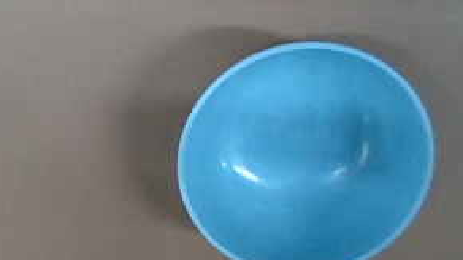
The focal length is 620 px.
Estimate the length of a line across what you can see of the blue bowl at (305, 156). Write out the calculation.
Actual size ~ 13.5 cm
Opposite edges: (178, 158), (433, 158)
Size in the image = 433 - 178 = 255 px
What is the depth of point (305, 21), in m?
0.356
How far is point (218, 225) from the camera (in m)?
0.351
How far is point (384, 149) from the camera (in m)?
0.352
